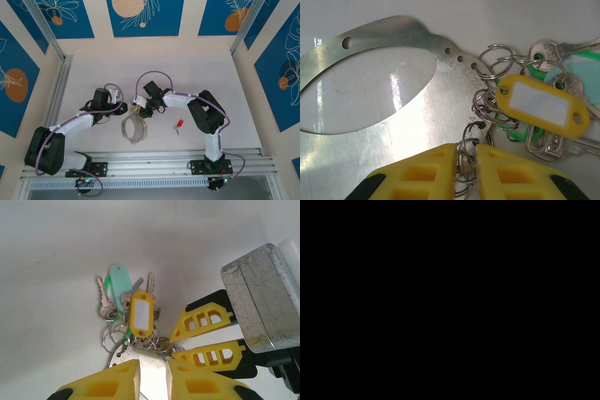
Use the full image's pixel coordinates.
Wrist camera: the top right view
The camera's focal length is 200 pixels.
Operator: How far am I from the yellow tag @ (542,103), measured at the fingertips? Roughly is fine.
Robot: 0.04 m.
